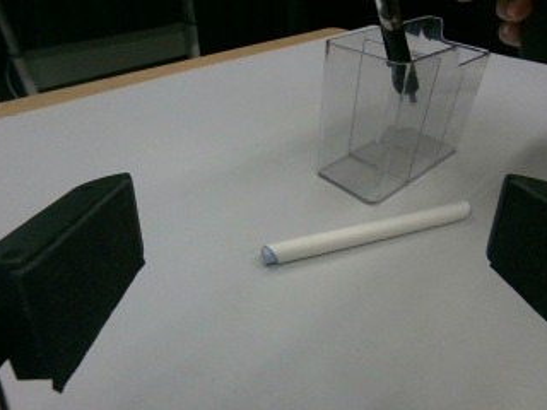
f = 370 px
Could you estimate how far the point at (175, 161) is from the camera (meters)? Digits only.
0.316
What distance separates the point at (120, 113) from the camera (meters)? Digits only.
0.391
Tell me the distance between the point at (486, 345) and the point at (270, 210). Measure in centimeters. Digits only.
15.0
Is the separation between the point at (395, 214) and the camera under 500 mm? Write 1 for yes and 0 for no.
1
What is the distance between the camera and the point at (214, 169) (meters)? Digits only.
0.304
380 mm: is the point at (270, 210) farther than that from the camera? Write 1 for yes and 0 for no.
0
